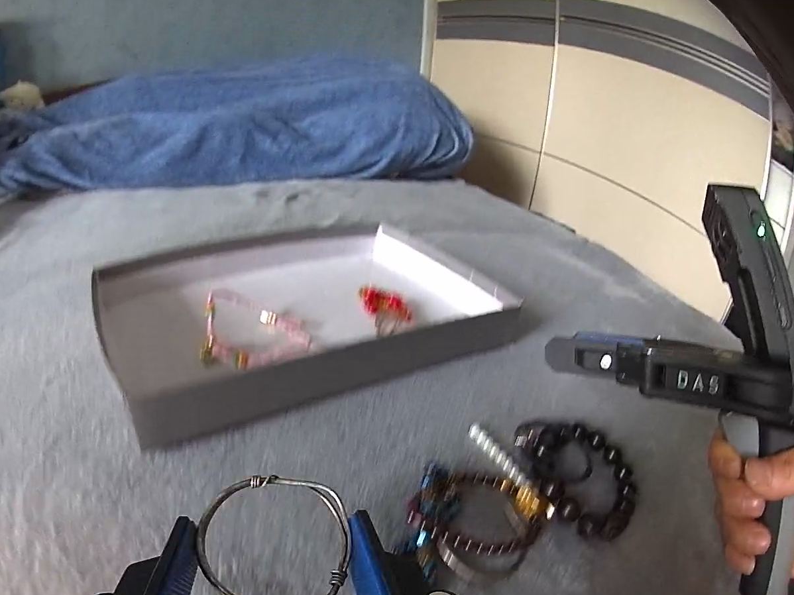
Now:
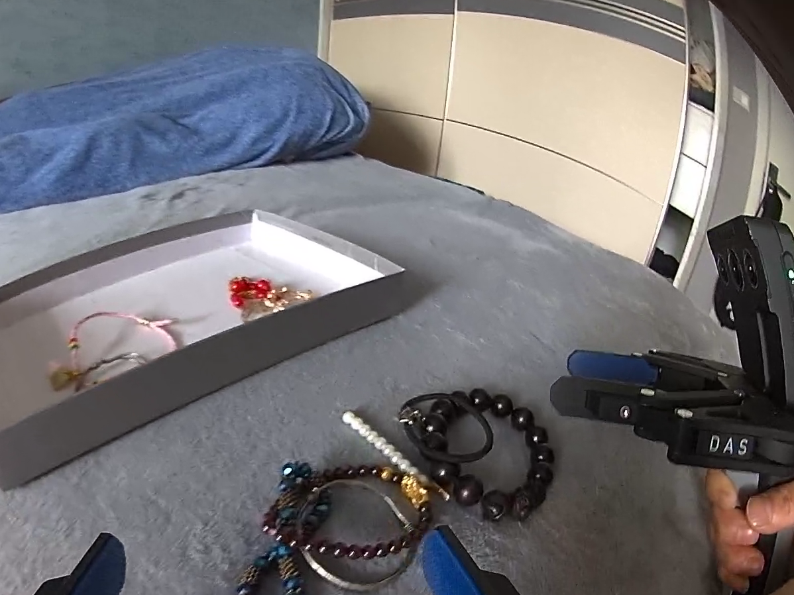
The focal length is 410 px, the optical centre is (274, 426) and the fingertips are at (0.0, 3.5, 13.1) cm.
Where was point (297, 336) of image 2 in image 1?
[428, 350]
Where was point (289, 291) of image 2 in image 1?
[416, 307]
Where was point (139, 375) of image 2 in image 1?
[292, 363]
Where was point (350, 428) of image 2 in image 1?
[476, 440]
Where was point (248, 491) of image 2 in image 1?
[390, 483]
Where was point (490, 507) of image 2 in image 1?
[585, 526]
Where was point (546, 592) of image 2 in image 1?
out of view
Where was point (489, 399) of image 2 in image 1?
[587, 432]
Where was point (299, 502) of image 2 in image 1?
[438, 498]
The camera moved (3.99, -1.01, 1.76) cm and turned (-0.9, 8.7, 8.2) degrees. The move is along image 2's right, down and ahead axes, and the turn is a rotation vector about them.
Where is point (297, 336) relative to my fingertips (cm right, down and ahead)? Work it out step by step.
In image 1: (428, 350)
Lens distortion: too large to triangulate
Estimated depth ~ 23.6 cm
Right of the camera = (x - centre x) * depth / focal length = (297 - 274) * 23.6 / 410 = 1.3 cm
Down from the camera = (y - centre y) * depth / focal length = (336 - 426) * 23.6 / 410 = -5.2 cm
Offset = (right, down, depth) - fingertips = (1.3, -5.2, 23.6) - (0.0, 3.5, 13.1) = (1.3, -8.7, 10.5) cm
Is that point where the fingertips would close? no
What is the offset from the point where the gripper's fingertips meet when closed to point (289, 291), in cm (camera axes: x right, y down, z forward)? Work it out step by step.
In image 1: (416, 307)
Lens distortion: too large to triangulate
Estimated depth ~ 30.1 cm
Right of the camera ~ 1.1 cm
Down from the camera ~ -10.3 cm
Offset = (right, down, depth) - fingertips = (1.1, -10.3, 30.1) - (0.0, 3.5, 13.1) = (1.1, -13.8, 17.0) cm
Is that point where the fingertips would close? no
